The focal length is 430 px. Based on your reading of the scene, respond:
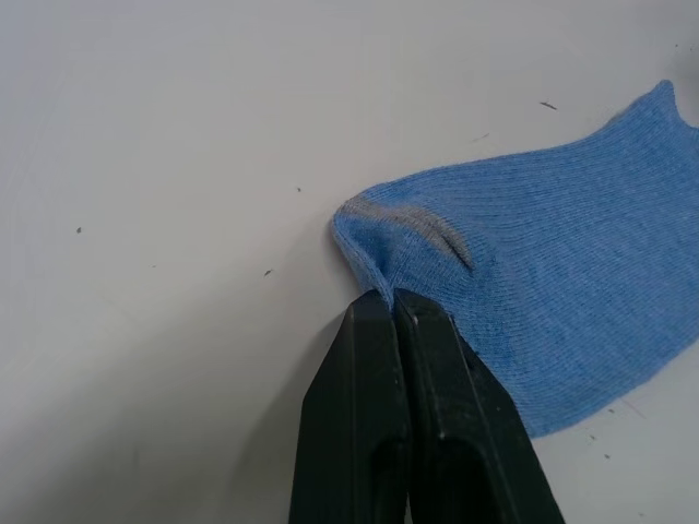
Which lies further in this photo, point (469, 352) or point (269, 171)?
point (269, 171)

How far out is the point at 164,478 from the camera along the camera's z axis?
0.081 meters

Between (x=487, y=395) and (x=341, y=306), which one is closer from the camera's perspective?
(x=487, y=395)

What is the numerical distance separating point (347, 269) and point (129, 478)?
62 mm

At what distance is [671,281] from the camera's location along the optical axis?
0.128m

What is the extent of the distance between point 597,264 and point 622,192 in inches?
1.37

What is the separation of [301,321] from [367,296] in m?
0.019

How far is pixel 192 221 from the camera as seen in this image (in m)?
0.110

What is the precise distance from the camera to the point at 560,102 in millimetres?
181

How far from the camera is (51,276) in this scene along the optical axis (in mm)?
96

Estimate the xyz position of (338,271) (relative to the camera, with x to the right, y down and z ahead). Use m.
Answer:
(-0.002, 0.003, 0.107)

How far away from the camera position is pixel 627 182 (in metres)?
0.144

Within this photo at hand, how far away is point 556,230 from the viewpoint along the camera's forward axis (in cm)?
12.5

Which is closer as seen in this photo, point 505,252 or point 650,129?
point 505,252

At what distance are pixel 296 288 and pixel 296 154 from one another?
4.4 centimetres

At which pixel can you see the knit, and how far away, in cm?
[377, 286], 9.8 cm

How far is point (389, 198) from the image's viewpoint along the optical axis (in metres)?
0.113

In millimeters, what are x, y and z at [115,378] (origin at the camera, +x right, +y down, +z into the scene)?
(-47, 25, 88)
